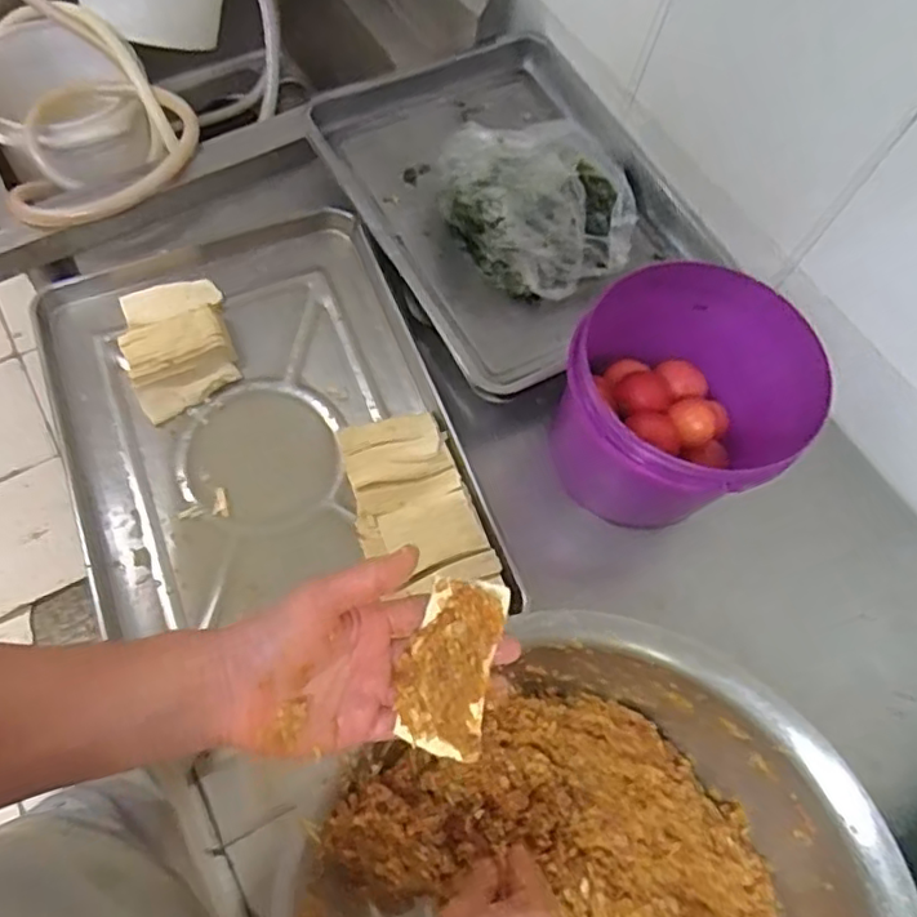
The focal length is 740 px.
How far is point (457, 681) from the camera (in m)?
0.449
